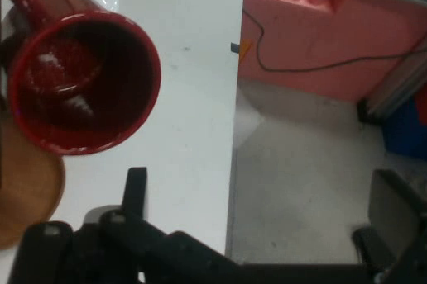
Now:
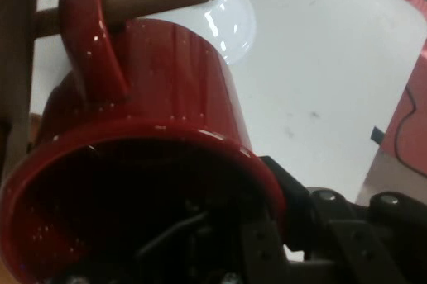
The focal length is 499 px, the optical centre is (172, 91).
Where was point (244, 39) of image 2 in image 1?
[113, 4]
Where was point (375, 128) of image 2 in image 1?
[231, 43]
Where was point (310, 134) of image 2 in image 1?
[189, 64]
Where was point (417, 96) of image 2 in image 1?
[270, 28]
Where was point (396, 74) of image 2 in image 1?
[233, 4]
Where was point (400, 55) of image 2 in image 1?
out of view
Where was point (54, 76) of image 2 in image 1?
out of view
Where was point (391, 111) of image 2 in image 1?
[239, 30]
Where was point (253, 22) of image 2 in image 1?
out of view
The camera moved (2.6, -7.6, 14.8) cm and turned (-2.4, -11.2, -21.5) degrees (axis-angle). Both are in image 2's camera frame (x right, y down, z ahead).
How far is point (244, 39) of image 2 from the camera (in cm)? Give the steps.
In image 1: (113, 4)
Lens distortion: small
Without the rotation = (113, 4) rotated by (2.4, 11.2, 21.5) degrees = (249, -15)
Parallax in y = -15 - 39 = -54 px
Pixels from centre = -15 - 91 = -106 px
Depth = (focal length · move down - pixels from centre · move ahead) / parallax = (499 · (-7.6) - (-106) · 14.8) / (-54) = (-3792.4 - (-1568.8)) / (-54) = -2223.6 / (-54) = 41.2 cm
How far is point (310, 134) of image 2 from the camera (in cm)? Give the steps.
In image 1: (189, 64)
Lens distortion: small
Without the rotation = (189, 64) rotated by (2.4, 11.2, 21.5) degrees = (300, 69)
Parallax in y = 69 - 134 = -65 px
Pixels from centre = 69 - 91 = -22 px
Depth = (focal length · move down - pixels from centre · move ahead) / parallax = (499 · (-7.6) - (-22) · 14.8) / (-65) = (-3792.4 - (-325.6)) / (-65) = -3466.8 / (-65) = 53.3 cm
